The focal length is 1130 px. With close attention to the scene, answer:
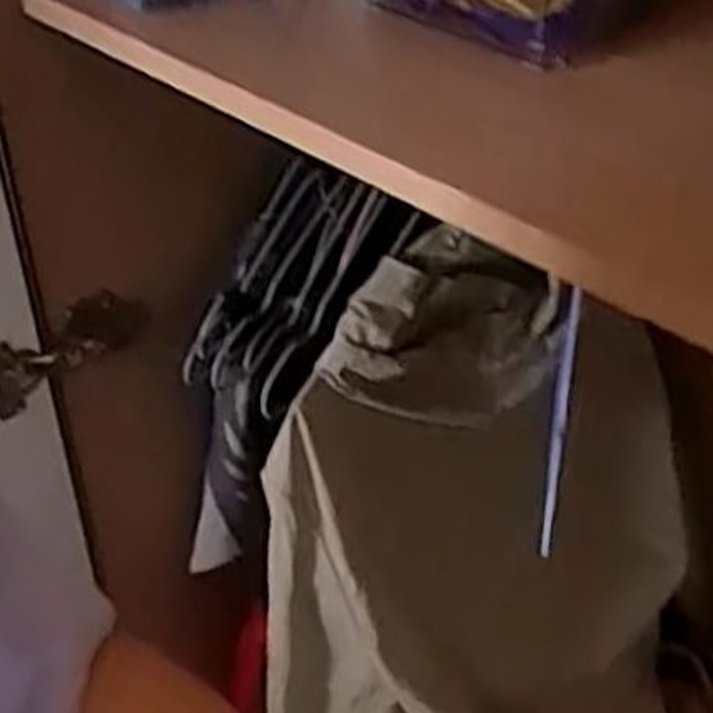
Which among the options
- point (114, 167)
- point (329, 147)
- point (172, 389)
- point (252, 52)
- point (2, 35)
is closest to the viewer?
point (329, 147)

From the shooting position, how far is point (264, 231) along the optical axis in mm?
865

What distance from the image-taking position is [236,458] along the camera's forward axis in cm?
94.2

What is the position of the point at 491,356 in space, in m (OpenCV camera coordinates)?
(0.105, 0.000, 0.879)

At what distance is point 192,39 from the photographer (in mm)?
590

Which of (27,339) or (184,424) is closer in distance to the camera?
(27,339)

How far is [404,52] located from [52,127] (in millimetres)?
265

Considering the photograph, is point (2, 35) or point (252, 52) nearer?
point (252, 52)

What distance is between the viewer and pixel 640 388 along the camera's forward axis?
1.000 m

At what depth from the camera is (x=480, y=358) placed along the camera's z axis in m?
0.872

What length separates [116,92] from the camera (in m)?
0.742

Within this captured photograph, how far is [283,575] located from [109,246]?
0.272m

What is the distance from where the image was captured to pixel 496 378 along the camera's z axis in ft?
2.905

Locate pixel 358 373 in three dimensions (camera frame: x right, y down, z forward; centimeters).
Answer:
(0.1, 1.2, 80.8)

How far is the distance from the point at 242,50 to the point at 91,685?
1.210 feet

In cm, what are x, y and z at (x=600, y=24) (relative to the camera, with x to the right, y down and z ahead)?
(12.2, -16.6, 55.7)

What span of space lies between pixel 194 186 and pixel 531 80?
0.329 metres

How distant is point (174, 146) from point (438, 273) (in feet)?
0.696

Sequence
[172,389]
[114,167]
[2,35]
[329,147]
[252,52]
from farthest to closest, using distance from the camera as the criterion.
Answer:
[172,389]
[114,167]
[2,35]
[252,52]
[329,147]

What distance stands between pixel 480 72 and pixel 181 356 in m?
0.374

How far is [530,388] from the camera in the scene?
904 millimetres

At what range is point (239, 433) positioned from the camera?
0.919 metres

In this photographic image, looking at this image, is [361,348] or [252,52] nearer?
[252,52]
